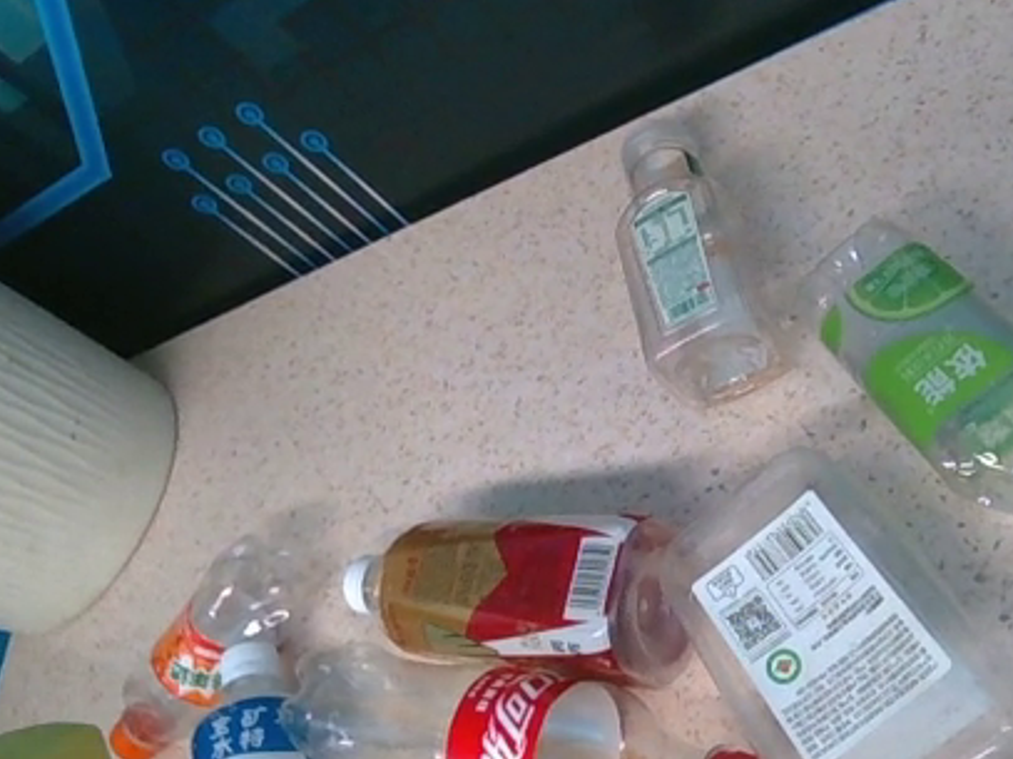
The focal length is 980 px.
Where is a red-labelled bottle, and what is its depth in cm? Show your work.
Position in the image: (558, 593)
Endpoints: (512, 659), (525, 521)
Size in pixels = √((525 − 512)² + (659 − 521)²) = 139 px
Actual size ≈ 5.9 cm
Distance = focal length × actual size / size in pixels = 980 × 5.9 / 139 = 41.6 cm
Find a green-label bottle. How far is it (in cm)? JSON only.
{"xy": [994, 411], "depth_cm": 33.9}
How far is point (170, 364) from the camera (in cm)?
79.4
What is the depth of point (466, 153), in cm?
64.8
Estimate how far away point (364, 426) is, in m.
0.62
